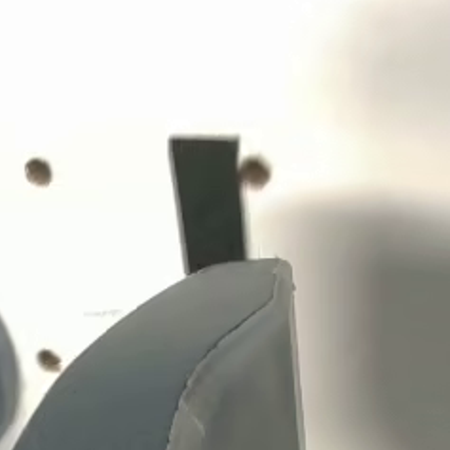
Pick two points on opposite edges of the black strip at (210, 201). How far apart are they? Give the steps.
Physical size ~ 1.9 cm
Opposite edges: (177, 205), (241, 199)
Apparent size = sqrt((241 - 177)**2 + (205 - 199)**2) = 64 px
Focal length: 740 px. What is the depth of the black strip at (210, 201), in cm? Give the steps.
Depth = focal length * physical size / apparent size = 740 * 1.9 / 64 = 22.0 cm
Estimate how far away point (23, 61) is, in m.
0.199
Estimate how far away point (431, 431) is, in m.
0.238
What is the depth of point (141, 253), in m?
0.223
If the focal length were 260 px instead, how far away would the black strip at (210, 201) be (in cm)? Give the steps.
Depth = focal length * physical size / apparent size = 260 * 1.9 / 64 = 7.7 cm
